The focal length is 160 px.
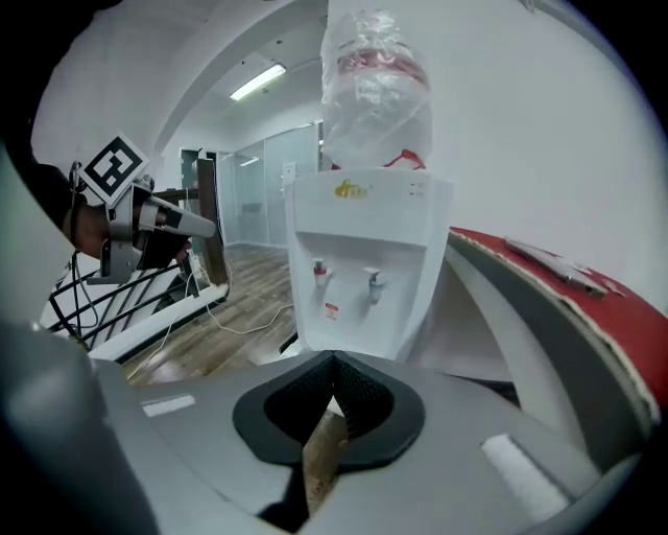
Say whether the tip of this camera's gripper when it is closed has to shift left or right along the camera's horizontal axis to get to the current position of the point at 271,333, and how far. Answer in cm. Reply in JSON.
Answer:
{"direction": "left", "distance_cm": 41.5}

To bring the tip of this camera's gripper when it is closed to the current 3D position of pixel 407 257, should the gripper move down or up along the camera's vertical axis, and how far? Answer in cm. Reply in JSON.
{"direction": "up", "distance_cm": 7.5}

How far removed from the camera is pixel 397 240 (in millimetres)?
224

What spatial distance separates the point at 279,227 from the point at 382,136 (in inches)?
128.07

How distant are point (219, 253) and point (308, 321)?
1396 mm

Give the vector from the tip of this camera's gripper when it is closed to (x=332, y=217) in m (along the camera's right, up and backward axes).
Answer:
(0.005, 0.142, -0.151)

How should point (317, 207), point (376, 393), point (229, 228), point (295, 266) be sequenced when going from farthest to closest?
point (229, 228), point (295, 266), point (317, 207), point (376, 393)

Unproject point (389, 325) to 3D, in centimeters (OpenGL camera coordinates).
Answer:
(12.0, -11.8, -31.6)

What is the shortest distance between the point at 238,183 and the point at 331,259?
4.211 meters

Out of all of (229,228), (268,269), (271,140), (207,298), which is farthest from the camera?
(229,228)

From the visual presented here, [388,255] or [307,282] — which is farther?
[307,282]

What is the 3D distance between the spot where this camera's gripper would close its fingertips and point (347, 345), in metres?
0.314

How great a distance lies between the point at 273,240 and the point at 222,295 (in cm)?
224.0

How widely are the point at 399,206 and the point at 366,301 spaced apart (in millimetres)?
198

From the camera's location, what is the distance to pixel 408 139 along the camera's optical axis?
0.718ft

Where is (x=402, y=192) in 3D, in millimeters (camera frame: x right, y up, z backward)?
(96, 109, -197)

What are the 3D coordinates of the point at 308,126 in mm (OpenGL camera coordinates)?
(-447, 2545, -2191)

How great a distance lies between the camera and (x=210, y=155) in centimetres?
256.5

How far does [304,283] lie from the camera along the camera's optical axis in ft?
1.214

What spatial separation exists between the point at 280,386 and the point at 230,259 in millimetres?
3035

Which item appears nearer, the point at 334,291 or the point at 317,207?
the point at 317,207

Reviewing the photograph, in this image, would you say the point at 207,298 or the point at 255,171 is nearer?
the point at 207,298

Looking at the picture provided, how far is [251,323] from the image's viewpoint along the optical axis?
1.068 metres

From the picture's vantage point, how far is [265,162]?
107.29 inches

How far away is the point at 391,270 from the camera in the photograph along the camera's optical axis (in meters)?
0.275

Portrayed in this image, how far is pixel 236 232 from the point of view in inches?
144.54

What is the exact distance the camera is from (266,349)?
861 millimetres
